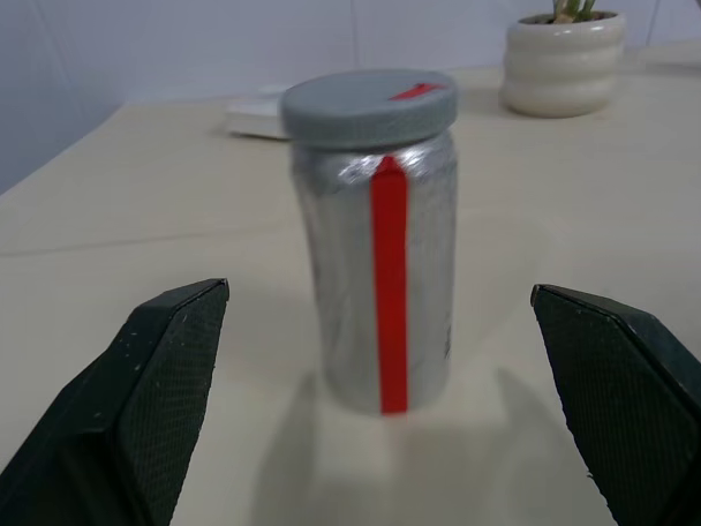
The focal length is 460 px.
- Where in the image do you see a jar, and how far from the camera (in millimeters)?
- (379, 291), 135 mm
